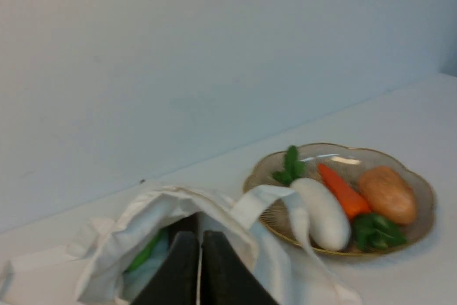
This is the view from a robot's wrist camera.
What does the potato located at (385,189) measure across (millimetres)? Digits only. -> 57
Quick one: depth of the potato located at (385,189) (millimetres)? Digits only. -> 518
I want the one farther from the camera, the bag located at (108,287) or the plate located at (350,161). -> plate
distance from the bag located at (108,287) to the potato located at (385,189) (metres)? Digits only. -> 0.369
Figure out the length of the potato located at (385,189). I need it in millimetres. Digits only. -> 93
